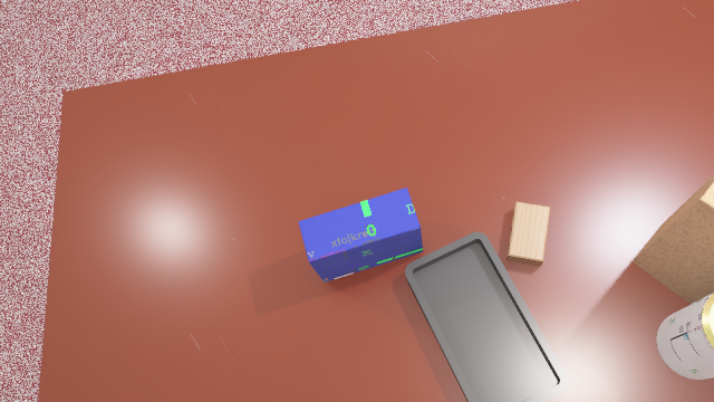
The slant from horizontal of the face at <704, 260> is 90 degrees.
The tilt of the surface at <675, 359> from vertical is 0 degrees.
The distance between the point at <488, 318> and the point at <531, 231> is 102mm.
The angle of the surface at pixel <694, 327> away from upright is 0 degrees.
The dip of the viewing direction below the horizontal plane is 68 degrees.
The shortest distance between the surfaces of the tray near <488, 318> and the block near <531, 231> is 10mm.
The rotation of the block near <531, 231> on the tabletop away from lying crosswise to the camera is 77 degrees.
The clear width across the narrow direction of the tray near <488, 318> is 81mm.
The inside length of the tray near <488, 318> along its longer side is 163mm.
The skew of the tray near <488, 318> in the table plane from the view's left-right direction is 66 degrees.
